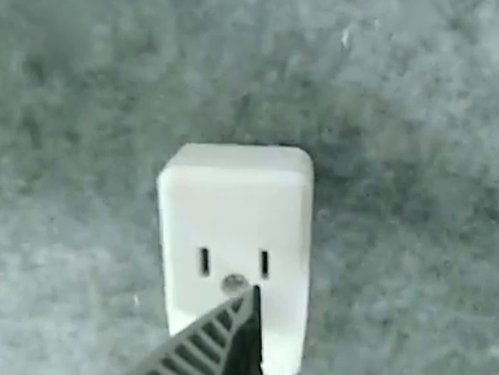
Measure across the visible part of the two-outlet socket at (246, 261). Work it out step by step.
Physical size ≈ 3.2 cm
Endpoints: (162, 258), (308, 264)
Size in pixels = √((308 − 162)² + (264 − 258)²) = 146 px
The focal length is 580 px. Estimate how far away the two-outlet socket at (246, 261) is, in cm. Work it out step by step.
Distance from the camera = focal length × physical size ÷ size in pixels = 580 × 3.2 ÷ 146 = 12.7 cm
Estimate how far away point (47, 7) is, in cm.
11.3
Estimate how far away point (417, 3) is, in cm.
11.1
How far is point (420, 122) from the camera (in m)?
0.12
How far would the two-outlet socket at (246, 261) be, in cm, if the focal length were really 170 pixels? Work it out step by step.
Distance from the camera = focal length × physical size ÷ size in pixels = 170 × 3.2 ÷ 146 = 3.7 cm
